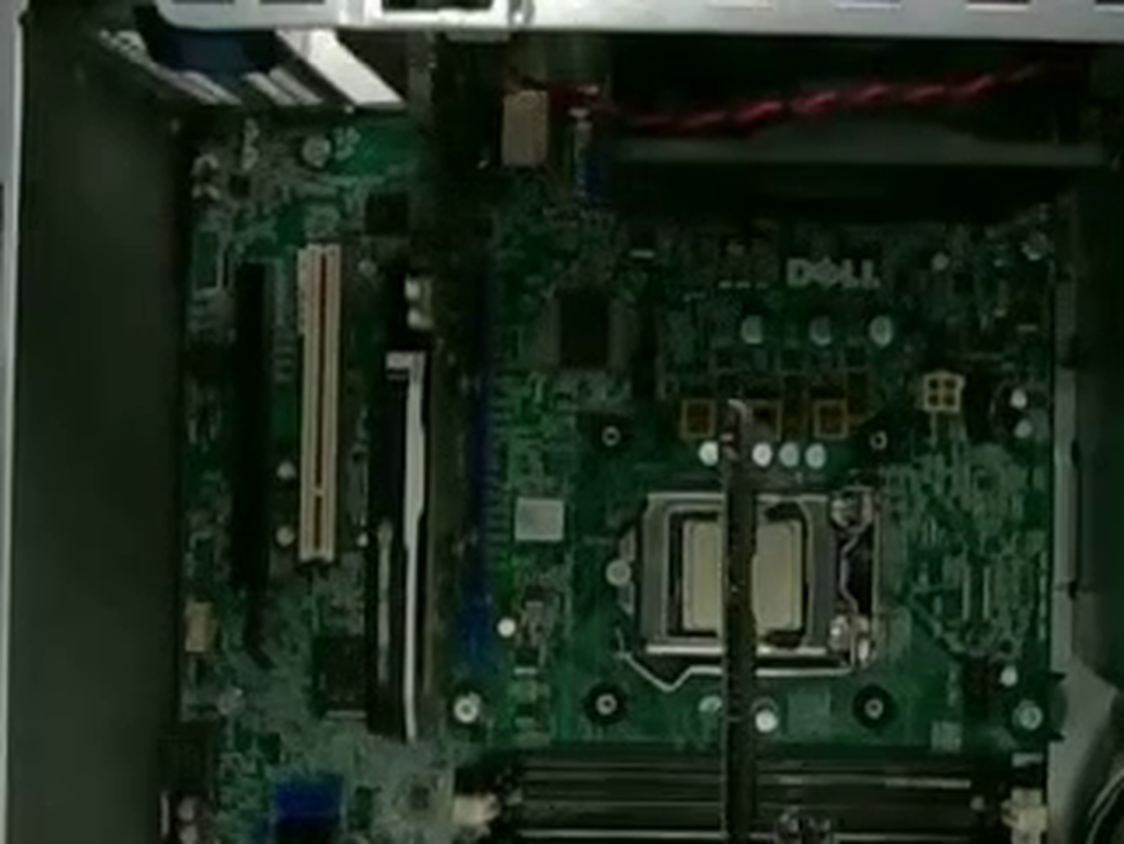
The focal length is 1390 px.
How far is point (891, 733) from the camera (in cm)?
39.1
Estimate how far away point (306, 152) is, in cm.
39.0
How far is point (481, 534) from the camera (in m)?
0.382
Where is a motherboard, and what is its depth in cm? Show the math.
Location: (470, 379)
Opposite edges: (187, 549), (1052, 549)
Size in pixels = 1052 − 187 = 865 px
Actual size ≈ 24.4 cm
Depth = focal length × actual size ÷ size in pixels = 1390 × 24.4 ÷ 865 = 39.2 cm
